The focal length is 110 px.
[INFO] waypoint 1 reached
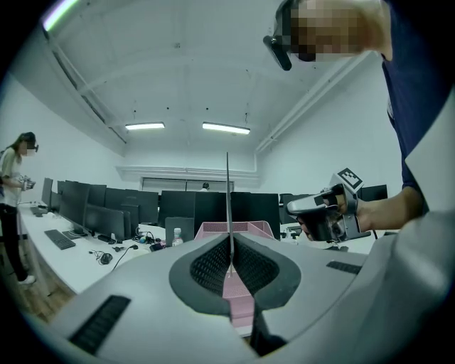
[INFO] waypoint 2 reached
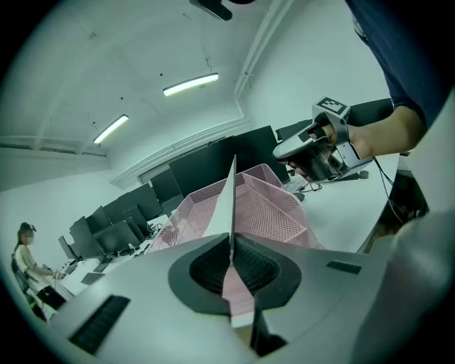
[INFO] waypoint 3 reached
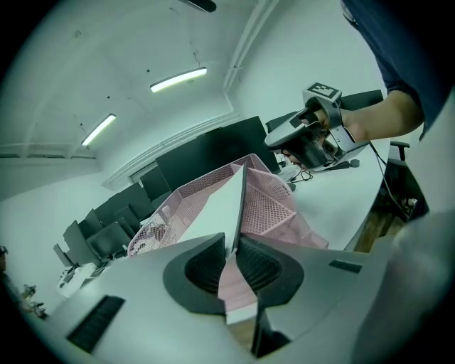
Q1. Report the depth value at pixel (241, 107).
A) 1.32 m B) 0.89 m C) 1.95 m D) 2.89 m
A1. D

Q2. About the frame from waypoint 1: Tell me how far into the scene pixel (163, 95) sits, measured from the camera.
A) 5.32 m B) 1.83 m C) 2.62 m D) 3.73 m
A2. B

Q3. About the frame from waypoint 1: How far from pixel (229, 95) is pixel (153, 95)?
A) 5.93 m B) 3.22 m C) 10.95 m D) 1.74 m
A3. D

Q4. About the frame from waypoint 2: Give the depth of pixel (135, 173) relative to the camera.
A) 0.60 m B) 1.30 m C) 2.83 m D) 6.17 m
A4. C

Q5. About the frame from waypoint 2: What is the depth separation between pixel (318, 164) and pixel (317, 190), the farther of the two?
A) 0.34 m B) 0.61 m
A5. A

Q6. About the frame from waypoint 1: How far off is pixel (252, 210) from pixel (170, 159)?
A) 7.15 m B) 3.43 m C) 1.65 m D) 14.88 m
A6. B

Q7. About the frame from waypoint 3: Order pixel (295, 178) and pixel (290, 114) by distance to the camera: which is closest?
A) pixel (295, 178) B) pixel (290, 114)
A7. A

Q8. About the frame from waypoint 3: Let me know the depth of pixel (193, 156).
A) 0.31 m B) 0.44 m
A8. B

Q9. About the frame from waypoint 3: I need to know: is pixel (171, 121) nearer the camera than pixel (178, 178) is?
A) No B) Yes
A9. A

